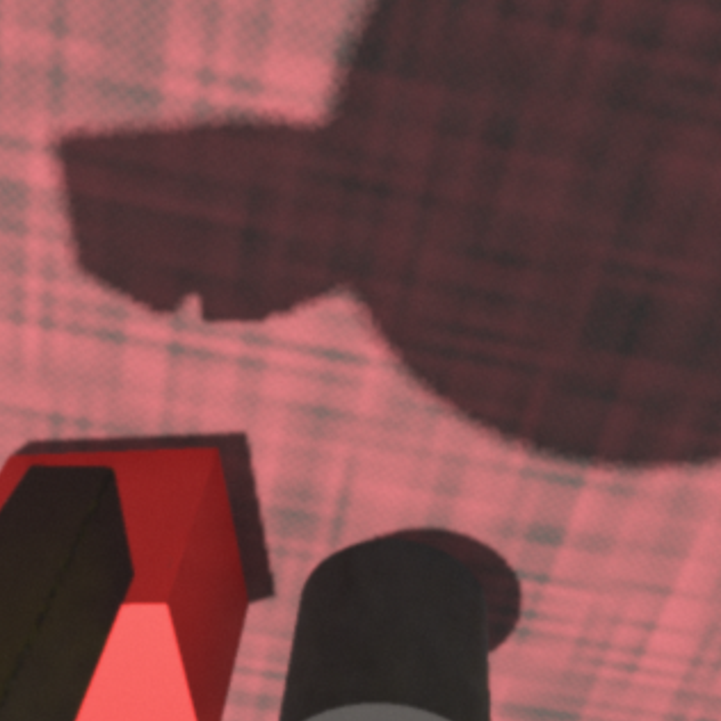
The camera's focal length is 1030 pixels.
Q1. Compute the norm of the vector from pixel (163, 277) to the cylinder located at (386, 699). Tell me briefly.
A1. 0.068 m or so.

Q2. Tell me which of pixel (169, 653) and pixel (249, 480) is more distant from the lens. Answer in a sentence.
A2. My answer is pixel (249, 480).

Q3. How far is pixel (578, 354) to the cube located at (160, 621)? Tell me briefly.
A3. Approximately 0.070 m.

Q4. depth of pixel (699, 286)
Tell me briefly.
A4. Maybe 0.145 m.

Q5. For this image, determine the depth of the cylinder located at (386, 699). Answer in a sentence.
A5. It's about 0.146 m away.

